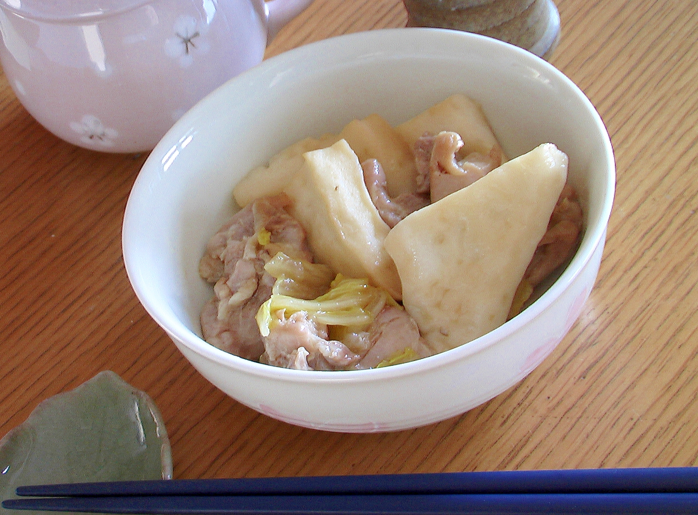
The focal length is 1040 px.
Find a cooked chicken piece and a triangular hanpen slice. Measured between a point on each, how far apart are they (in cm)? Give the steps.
Cooked chicken piece: pixel (246, 272), depth ≈ 28.7 cm
Triangular hanpen slice: pixel (476, 247), depth ≈ 26.6 cm
Offset in the image plane ≈ 6.1 cm
Depth offset = 28.7 - 26.6 = 2.1 cm
Straight-line distance = √(offset in the image plane² + depth offset²) = √(6.1² + 2.1²) = 6.5 cm
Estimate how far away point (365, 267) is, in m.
0.28
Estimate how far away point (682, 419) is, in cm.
26.6
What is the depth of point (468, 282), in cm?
26.6
